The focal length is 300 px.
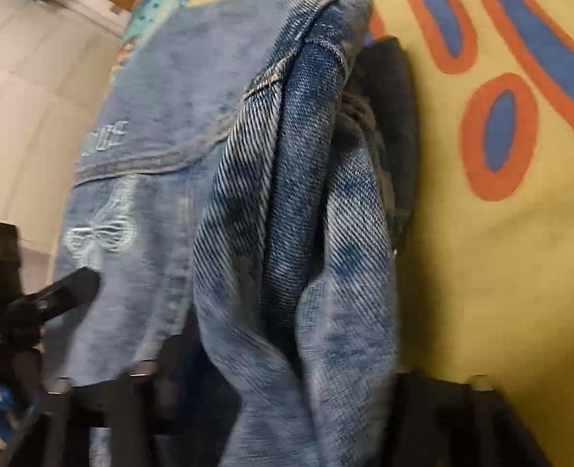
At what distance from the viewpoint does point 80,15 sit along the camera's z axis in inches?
46.06

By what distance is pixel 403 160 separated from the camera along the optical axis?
9.3 cm

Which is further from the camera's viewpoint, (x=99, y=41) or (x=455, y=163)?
(x=99, y=41)

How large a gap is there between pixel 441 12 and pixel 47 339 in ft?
1.00

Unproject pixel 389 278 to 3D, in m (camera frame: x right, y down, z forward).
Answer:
(0.025, 0.011, 0.069)

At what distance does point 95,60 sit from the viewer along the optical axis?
126.6cm

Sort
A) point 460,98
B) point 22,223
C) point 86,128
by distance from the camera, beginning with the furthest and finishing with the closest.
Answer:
point 86,128, point 22,223, point 460,98

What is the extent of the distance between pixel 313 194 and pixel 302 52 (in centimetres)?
4.1

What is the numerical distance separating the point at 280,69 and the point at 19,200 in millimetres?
1411

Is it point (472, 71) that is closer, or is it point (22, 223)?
point (472, 71)

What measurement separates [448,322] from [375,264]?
2.9 centimetres

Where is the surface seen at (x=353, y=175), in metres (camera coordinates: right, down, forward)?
(0.017, -0.015, 0.075)

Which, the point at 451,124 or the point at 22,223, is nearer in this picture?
the point at 451,124

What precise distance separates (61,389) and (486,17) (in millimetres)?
201

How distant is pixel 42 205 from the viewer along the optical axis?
99.2 cm

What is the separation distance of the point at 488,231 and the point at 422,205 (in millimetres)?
23

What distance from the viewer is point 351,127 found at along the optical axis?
0.259 ft

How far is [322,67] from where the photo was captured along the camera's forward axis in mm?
72

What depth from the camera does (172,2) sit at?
2.285 ft

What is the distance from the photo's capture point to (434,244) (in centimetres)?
8.1

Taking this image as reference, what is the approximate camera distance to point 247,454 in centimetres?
6.8

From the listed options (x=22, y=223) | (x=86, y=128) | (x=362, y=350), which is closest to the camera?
(x=362, y=350)

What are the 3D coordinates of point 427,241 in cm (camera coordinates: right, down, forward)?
(4.2, 0.3, 8.2)
